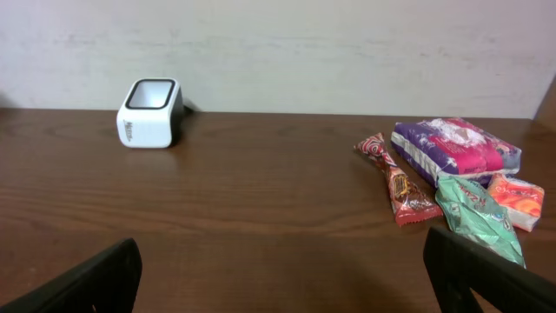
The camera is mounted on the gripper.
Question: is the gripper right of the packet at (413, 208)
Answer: no

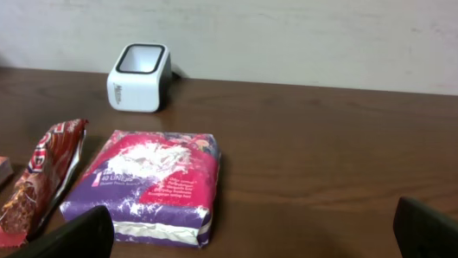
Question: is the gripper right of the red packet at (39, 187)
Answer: yes

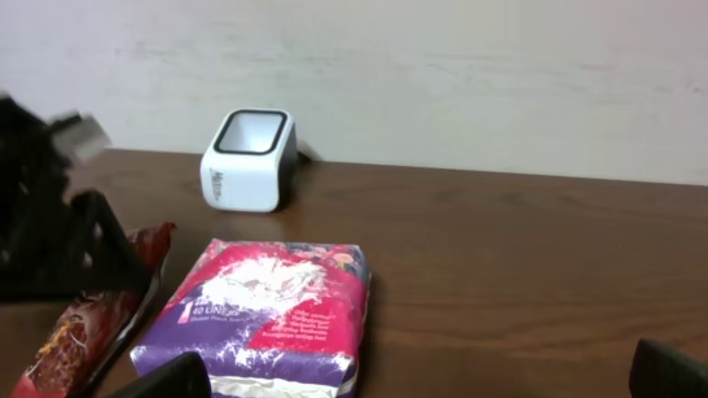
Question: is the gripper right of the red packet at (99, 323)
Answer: yes

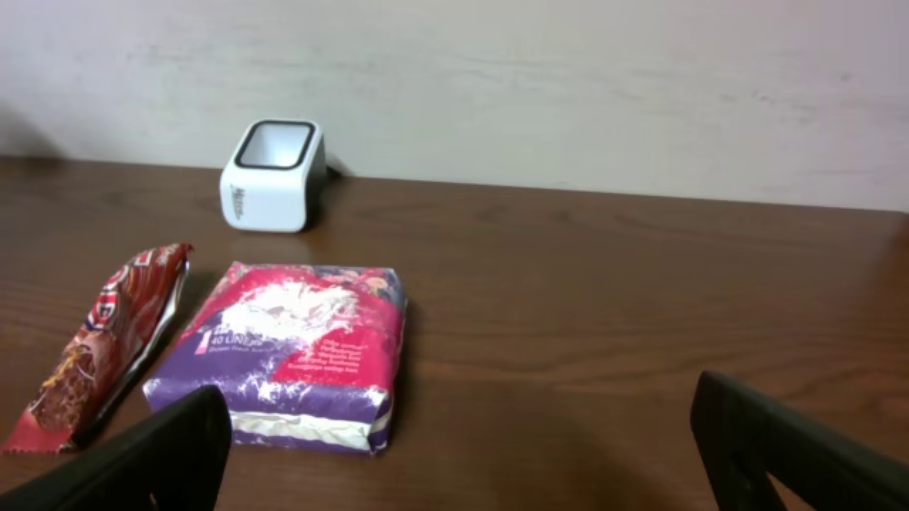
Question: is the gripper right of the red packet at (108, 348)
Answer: yes

